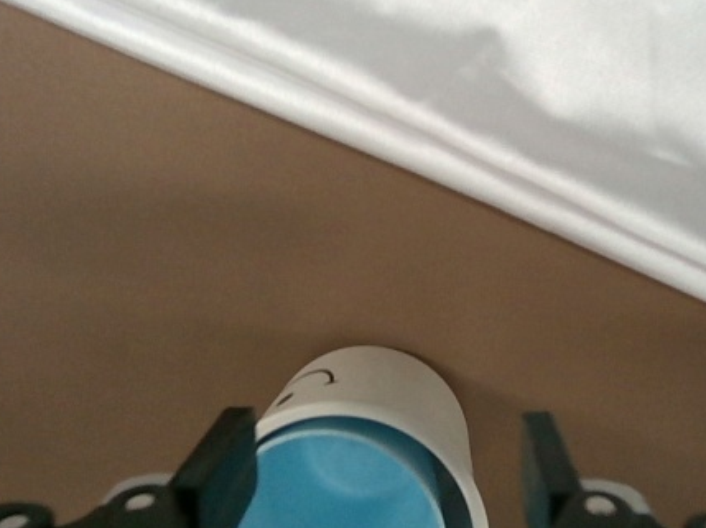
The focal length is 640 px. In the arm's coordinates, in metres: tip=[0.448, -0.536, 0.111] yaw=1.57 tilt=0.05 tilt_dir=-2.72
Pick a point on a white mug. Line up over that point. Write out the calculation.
White mug: at (390, 402)
Where the gripper would land: (398, 404)
Error right in the image ≈ -0.003 m
Error up in the image ≈ -0.001 m
Image right, in the arm's axes = (cos(yaw), sin(yaw)) = (cos(1.57), sin(1.57)) = (0.001, 1.000)
Image up, in the arm's axes = (-sin(yaw), cos(yaw)) = (-1.000, 0.001)
Move = error right × image right + error up × image up = -0.003 × (0.001, 1.000) + (-0.001) × (-1.000, 0.001) = (0.001, -0.003) m
New position = tip + move = (0.448, -0.536) + (0.001, -0.003) = (0.449, -0.539) m
Length of the move = √(0.001² + (-0.003)²) = 0.003 m
Lined up before the move (within 0.02 m)? 0.003 < 0.02, so yes
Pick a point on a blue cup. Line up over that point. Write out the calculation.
Blue cup: at (338, 523)
Where the gripper would land: (398, 404)
Error right in the image ≈ -0.022 m
Error up in the image ≈ -0.043 m
Image right, in the arm's axes = (cos(yaw), sin(yaw)) = (cos(1.57), sin(1.57)) = (0.001, 1.000)
Image up, in the arm's axes = (-sin(yaw), cos(yaw)) = (-1.000, 0.001)
Move = error right × image right + error up × image up = -0.022 × (0.001, 1.000) + (-0.043) × (-1.000, 0.001) = (0.043, -0.022) m
New position = tip + move = (0.448, -0.536) + (0.043, -0.022) = (0.491, -0.558) m
Length of the move = √(0.043² + (-0.022)²) = 0.048 m
Lined up before the move (within 0.02 m)? 0.048 ≥ 0.02, so no
